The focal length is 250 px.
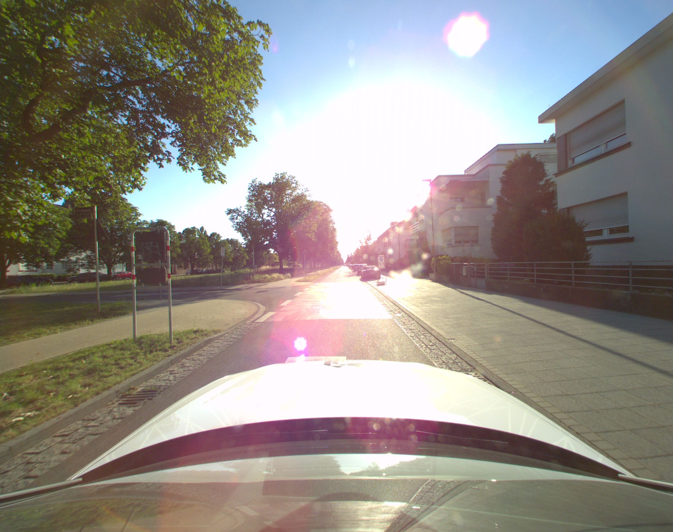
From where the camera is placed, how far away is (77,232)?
30123 millimetres

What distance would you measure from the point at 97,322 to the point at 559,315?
38.8 feet

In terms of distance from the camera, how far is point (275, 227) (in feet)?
103

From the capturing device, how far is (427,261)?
2305cm

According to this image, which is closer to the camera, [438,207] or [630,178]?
[630,178]

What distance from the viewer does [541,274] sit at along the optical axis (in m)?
9.04

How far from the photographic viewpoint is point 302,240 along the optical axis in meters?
53.1

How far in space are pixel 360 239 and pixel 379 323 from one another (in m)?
70.1

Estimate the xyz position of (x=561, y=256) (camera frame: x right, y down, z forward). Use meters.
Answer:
(7.44, -0.26, 8.52)

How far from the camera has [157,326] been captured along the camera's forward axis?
652cm

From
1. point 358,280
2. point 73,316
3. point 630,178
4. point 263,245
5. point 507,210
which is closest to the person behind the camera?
point 73,316

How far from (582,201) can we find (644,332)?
7855mm

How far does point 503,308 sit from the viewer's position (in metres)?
7.11

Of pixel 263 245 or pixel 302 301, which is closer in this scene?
pixel 302 301

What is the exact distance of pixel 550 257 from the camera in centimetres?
865

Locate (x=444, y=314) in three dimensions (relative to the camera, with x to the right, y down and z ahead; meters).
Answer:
(2.92, 1.40, 7.12)

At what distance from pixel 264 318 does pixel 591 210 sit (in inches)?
502

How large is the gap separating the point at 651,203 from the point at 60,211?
46.0m

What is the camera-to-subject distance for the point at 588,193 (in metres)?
9.67

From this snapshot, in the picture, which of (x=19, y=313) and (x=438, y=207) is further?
(x=438, y=207)

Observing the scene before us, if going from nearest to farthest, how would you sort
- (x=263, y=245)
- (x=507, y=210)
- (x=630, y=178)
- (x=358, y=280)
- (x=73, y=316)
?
(x=73, y=316)
(x=630, y=178)
(x=507, y=210)
(x=358, y=280)
(x=263, y=245)

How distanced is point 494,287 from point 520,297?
6.52 ft

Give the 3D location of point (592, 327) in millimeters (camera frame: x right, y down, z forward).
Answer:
(4871, 1211, 4886)
